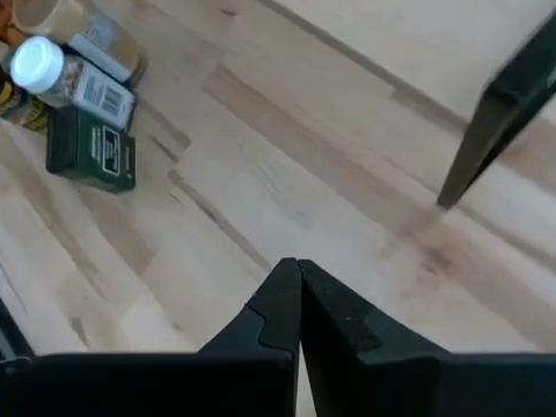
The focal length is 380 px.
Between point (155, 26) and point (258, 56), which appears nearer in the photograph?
point (258, 56)

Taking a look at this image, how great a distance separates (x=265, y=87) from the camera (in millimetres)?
347

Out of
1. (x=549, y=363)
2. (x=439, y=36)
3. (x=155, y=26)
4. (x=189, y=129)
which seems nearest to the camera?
(x=549, y=363)

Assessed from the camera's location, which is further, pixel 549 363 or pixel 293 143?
pixel 293 143

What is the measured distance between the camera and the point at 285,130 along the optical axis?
1.092 ft

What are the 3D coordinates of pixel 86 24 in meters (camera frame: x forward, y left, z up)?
(0.319, 0.168, 0.160)

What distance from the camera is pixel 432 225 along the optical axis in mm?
281

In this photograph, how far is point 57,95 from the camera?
1.020ft

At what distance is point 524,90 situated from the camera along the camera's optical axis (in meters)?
0.108

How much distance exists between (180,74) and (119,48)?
0.061 metres

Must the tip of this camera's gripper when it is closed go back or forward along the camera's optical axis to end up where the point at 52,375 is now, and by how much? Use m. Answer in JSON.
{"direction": "back", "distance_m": 0.076}

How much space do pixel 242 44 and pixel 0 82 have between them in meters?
0.226

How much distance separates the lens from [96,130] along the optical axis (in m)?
0.329

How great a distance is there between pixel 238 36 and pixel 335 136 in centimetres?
14.9

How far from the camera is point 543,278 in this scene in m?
0.254

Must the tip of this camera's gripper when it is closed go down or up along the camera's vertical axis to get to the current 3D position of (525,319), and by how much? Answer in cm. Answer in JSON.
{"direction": "down", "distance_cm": 5.4}

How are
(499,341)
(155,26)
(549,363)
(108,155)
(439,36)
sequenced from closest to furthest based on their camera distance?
(549,363)
(499,341)
(439,36)
(108,155)
(155,26)

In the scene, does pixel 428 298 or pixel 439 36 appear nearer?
pixel 428 298

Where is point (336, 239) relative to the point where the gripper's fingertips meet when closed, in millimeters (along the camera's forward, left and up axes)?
(191, -40, -5)

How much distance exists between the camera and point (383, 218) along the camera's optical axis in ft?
0.962

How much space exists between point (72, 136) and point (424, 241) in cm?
29.4

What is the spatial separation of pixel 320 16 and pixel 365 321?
13.34 inches

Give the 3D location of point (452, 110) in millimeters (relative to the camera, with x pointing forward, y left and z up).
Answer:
(293, -133, 75)

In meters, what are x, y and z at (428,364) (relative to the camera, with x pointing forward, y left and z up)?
(0.038, -0.015, -0.016)

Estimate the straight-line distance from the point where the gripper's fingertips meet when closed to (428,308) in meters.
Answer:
0.198

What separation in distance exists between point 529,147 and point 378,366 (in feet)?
0.929

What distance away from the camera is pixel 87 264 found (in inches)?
14.66
